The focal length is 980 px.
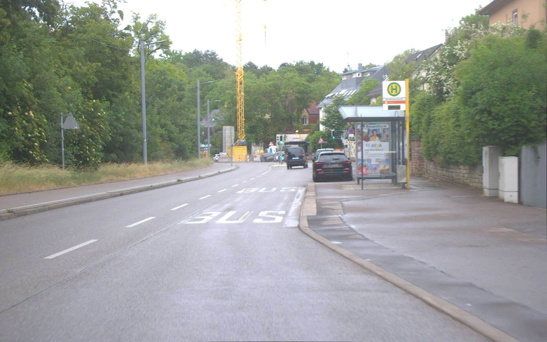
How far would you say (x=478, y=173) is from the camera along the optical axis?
101 ft

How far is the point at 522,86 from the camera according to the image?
2306 cm

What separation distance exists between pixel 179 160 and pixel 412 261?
62.1 m

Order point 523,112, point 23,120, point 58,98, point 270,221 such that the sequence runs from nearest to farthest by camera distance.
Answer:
point 270,221 → point 523,112 → point 23,120 → point 58,98

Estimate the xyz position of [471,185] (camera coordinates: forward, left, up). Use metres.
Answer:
(29.34, -6.00, -0.55)

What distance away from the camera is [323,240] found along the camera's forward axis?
15.8m

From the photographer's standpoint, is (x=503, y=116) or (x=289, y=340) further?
(x=503, y=116)

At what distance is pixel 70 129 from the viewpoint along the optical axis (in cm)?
4248

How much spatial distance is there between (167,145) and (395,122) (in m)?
42.5

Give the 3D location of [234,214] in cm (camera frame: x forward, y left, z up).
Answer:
(2236, 85, -107)

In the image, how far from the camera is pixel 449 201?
75.3 ft

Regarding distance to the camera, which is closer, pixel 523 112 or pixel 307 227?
pixel 307 227

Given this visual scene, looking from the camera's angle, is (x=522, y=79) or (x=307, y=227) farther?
(x=522, y=79)

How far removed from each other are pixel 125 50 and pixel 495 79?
4492cm

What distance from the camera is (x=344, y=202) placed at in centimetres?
2301

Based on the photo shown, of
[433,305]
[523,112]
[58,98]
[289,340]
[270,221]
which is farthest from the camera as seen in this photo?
[58,98]

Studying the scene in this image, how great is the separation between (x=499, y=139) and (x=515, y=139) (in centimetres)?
251

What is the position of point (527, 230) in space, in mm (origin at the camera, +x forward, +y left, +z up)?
(16090, -4218, -1031)

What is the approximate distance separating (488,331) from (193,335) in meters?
2.40

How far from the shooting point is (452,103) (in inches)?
1362

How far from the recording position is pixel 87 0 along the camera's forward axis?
69860 millimetres

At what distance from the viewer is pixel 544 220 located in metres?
17.5

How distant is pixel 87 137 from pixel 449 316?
43285 mm
